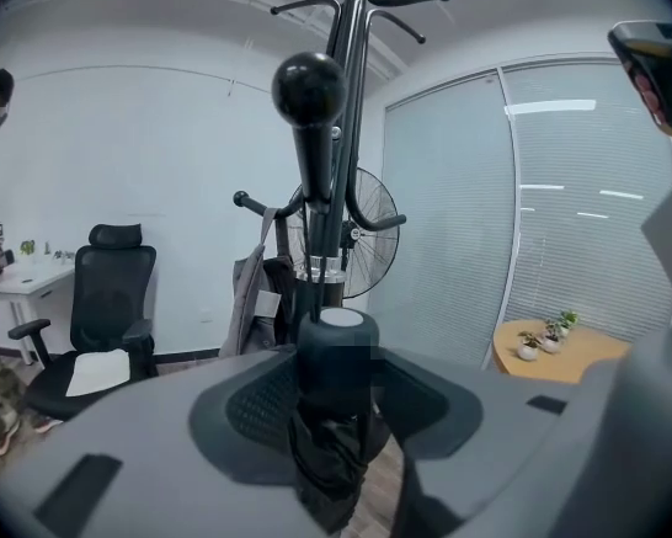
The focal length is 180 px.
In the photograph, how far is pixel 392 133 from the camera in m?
1.428

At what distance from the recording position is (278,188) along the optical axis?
1330mm

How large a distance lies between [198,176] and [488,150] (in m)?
1.918

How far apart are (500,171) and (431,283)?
0.891m

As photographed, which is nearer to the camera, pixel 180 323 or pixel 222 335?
pixel 180 323

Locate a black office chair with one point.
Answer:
[108, 307]

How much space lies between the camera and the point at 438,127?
1100 millimetres

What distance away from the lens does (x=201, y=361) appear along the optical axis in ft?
3.916

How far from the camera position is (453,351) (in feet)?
3.752

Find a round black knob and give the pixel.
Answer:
(307,86)

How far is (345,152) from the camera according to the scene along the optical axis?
15.1cm

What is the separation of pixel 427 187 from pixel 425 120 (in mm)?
607

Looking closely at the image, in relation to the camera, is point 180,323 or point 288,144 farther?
point 288,144

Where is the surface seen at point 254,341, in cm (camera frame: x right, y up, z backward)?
(-9.2, -8.2, -19.3)

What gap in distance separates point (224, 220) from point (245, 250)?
0.852 feet

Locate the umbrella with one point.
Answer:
(332, 442)

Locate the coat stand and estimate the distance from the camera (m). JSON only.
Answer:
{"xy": [351, 133], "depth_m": 0.153}

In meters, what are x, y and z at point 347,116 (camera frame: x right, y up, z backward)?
(0.011, 0.145, -0.145)

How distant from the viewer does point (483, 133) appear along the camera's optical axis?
2.846 ft

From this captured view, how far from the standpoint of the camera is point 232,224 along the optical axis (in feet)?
3.902
